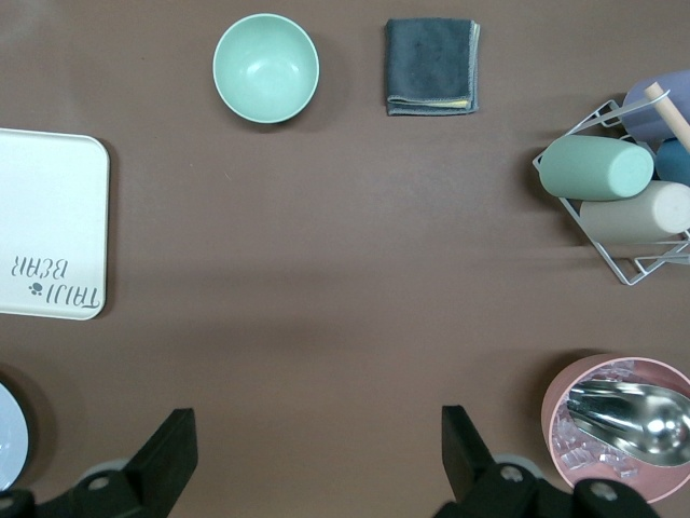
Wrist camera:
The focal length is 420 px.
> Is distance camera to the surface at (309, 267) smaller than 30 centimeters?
no
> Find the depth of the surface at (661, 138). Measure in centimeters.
50 centimeters
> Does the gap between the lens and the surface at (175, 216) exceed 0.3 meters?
yes
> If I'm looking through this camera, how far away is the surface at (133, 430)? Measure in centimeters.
63 centimeters
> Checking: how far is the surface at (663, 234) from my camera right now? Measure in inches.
17 inches
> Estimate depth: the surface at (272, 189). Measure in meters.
0.59 meters
